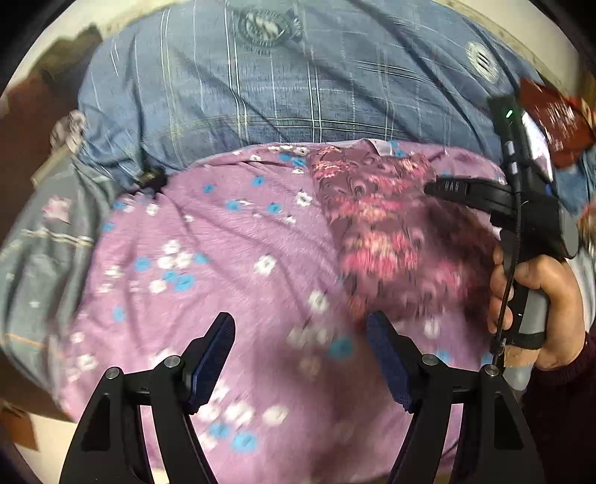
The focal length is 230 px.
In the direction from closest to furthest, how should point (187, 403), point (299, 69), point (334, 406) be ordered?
point (187, 403)
point (334, 406)
point (299, 69)

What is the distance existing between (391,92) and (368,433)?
0.521 metres

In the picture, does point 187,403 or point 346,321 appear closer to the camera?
point 187,403

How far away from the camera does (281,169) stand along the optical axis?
36.7cm

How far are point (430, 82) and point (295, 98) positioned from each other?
28.8cm

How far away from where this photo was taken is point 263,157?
37.8 cm

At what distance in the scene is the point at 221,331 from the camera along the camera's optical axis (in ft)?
0.327

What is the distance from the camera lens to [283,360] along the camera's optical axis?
19.3 centimetres

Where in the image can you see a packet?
(555, 115)

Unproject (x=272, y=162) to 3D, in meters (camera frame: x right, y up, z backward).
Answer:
(-0.050, 0.159, -0.374)

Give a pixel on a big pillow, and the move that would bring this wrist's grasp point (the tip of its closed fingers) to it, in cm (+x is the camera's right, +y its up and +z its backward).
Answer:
[298, 93], offset (-0.5, 32.7, -21.5)

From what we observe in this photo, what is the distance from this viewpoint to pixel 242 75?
0.316m

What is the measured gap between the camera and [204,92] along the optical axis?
0.321 m

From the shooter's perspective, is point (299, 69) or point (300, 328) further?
point (299, 69)

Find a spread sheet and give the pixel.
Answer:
(223, 260)

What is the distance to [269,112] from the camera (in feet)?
1.171

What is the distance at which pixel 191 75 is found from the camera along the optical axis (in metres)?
0.297

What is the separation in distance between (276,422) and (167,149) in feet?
1.547

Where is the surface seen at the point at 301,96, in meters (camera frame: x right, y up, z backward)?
(0.000, 0.288, -0.349)

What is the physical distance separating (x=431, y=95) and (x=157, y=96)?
0.554m

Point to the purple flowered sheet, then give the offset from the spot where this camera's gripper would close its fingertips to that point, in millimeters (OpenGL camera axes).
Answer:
[231, 238], offset (-85, 53, -140)

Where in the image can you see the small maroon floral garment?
(387, 223)
